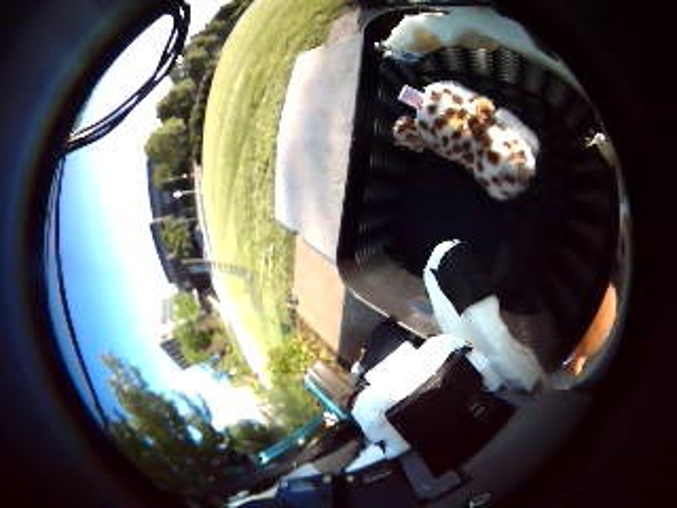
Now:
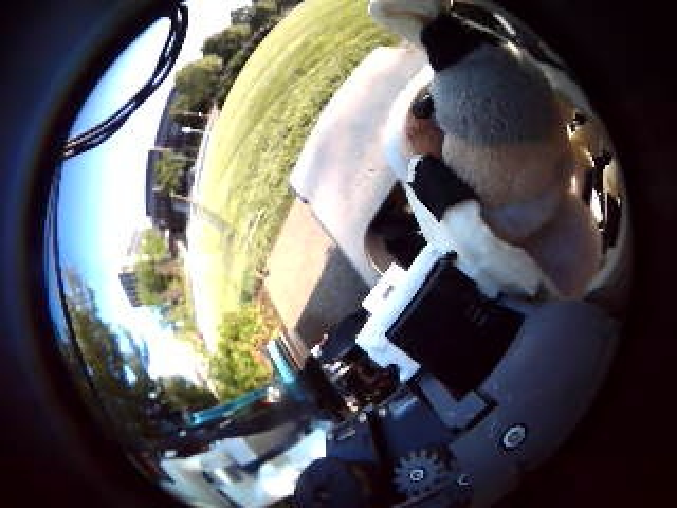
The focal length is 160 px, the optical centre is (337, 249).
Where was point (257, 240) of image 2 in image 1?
[277, 274]
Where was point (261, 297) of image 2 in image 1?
[299, 325]
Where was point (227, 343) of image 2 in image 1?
[279, 379]
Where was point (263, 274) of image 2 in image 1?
[293, 303]
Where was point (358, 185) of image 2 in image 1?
[332, 201]
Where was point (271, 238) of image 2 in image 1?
[289, 268]
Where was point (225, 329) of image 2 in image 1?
[274, 365]
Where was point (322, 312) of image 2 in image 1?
[359, 323]
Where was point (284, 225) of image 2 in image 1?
[296, 252]
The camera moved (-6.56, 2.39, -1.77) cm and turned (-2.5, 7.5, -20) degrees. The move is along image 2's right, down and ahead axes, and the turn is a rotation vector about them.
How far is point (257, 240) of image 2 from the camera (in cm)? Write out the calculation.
In image 1: (277, 274)
Lens distortion: small
With the camera's turn undone = (277, 274) rotated by (2.5, -7.5, 20) degrees = (248, 241)
Disparity in x = 248 - 257 = -9 px, too small to triangulate
Depth ≈ 196.0 cm
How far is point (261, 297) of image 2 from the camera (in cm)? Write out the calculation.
In image 1: (299, 325)
Lens distortion: small
With the camera's turn undone = (299, 325) rotated by (2.5, -7.5, 20) degrees = (254, 299)
Disparity in x = 254 - 261 = -7 px, too small to triangulate
Depth ≈ 208.1 cm
